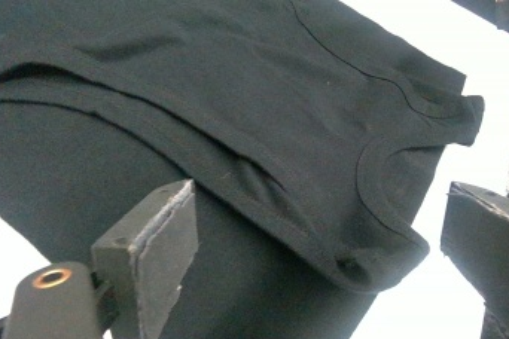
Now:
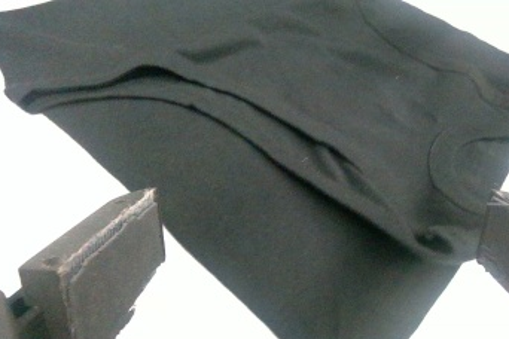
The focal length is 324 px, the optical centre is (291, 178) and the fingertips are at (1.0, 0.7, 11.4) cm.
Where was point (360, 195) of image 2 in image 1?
[282, 217]
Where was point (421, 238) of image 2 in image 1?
[342, 266]
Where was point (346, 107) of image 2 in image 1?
[273, 116]
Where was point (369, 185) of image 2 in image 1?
[293, 205]
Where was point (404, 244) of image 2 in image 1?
[323, 273]
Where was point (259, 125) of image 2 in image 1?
[176, 136]
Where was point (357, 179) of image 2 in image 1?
[281, 198]
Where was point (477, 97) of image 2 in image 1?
[405, 105]
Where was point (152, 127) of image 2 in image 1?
[42, 138]
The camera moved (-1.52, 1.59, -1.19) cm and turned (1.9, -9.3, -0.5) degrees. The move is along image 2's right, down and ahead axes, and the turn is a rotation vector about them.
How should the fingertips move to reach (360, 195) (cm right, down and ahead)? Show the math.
Match in image 1: (282, 217)
Lens distortion: small
Without the rotation = (282, 217) rotated by (-1.9, 9.3, 0.5) degrees = (335, 229)
Shift in y = 229 − 195 = 34 px
Pixels from centre = 229 − 178 = 51 px
Depth = (focal length × move down − pixels from centre × move ahead) / shift = (324 × 1.59 − 51 × (-1.19)) / 34 = (515.16 − (-60.69)) / 34 = 575.85 / 34 = 16.9 cm
Right of the camera = (x − centre x) × depth / focal length = (360 − 291) × 16.9 / 324 = 3.6 cm
Down from the camera = (y − centre y) × depth / focal length = (195 − 178) × 16.9 / 324 = 0.9 cm
From the fingertips = (right, down, depth) − fingertips = (3.6, 0.9, 16.9) − (1.0, 0.7, 11.4) = (2.6, 0.2, 5.5) cm
Between the fingers? no
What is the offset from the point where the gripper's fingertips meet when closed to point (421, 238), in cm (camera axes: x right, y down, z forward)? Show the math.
Match in image 1: (342, 266)
Lens distortion: small
Without the rotation = (342, 266) rotated by (-1.9, 9.3, 0.5) degrees = (398, 282)
Shift in y = 282 − 238 = 44 px
Pixels from centre = 282 − 178 = 104 px
Depth = (focal length × move down − pixels from centre × move ahead) / shift = (324 × 1.59 − 104 × (-1.19)) / 44 = (515.16 − (-123.76)) / 44 = 638.92 / 44 = 14.5 cm
Right of the camera = (x − centre x) × depth / focal length = (421 − 291) × 14.5 / 324 = 5.8 cm
Down from the camera = (y − centre y) × depth / focal length = (238 − 178) × 14.5 / 324 = 2.7 cm
From the fingertips = (right, down, depth) − fingertips = (5.8, 2.7, 14.5) − (1.0, 0.7, 11.4) = (4.8, 2.0, 3.1) cm
Between the fingers? no
